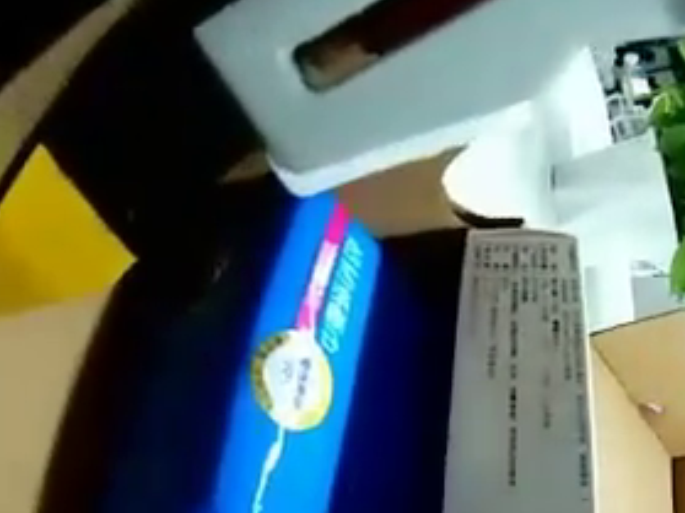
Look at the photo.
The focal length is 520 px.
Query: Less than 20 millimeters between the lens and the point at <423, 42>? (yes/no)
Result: no
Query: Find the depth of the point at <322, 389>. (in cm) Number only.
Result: 10.2
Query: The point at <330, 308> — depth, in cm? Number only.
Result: 11.1
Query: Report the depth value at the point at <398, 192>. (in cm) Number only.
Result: 12.0
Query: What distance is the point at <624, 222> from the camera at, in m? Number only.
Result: 0.495
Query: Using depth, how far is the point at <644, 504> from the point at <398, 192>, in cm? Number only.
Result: 16.8
